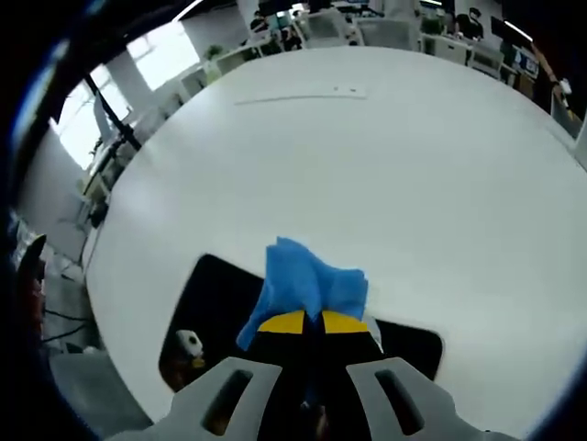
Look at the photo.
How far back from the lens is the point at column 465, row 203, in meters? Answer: 0.141 meters
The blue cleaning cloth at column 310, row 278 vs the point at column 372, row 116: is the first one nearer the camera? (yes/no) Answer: yes
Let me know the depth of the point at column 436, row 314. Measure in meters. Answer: 0.108 meters
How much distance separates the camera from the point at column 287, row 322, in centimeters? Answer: 9.2 centimeters
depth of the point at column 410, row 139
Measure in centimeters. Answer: 19.6 centimeters
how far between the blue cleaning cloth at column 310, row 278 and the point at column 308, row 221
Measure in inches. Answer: 2.6 inches
